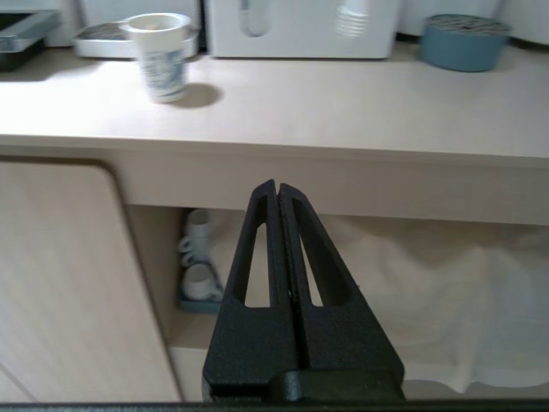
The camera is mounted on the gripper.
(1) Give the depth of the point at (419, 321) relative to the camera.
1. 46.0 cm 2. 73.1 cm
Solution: 2
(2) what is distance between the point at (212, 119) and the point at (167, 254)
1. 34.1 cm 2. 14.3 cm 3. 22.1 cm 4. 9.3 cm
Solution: 1
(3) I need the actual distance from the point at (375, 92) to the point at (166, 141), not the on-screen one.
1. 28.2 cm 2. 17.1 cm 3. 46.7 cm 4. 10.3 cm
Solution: 1
